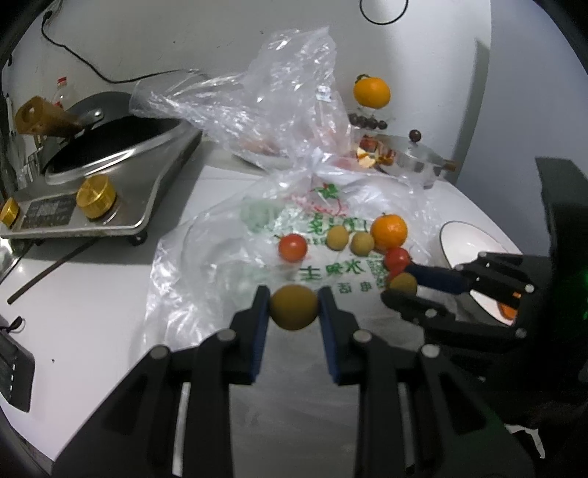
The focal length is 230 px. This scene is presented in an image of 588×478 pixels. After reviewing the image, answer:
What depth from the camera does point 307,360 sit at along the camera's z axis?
0.145 metres

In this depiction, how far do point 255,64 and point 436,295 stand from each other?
335mm

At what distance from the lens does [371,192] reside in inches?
11.01

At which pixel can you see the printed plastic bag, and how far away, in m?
(221, 264), 0.203 m

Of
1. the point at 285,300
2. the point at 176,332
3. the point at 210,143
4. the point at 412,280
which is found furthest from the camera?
the point at 210,143

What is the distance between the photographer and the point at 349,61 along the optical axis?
47.7 centimetres

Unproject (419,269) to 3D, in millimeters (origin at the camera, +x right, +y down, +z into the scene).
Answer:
(101, 25, 157)

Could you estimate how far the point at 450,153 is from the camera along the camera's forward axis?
0.746 metres

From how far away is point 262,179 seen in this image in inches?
10.16

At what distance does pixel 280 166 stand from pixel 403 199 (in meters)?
0.192

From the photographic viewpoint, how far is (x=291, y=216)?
26.2 centimetres

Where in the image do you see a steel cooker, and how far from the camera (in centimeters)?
(110,184), 14.7 centimeters

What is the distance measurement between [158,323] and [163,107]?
0.329m

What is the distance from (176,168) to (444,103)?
0.901 metres

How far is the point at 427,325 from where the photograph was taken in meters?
0.107

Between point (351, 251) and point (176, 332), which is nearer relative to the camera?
point (176, 332)

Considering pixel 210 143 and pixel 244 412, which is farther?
pixel 210 143

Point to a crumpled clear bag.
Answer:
[279, 110]

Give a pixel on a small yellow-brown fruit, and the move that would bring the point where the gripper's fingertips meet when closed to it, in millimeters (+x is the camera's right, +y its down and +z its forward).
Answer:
(294, 307), offset (1, -2, -26)

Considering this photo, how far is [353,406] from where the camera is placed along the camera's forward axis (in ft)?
0.384

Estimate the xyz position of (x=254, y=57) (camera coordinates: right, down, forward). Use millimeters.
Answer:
(-95, -457, 432)
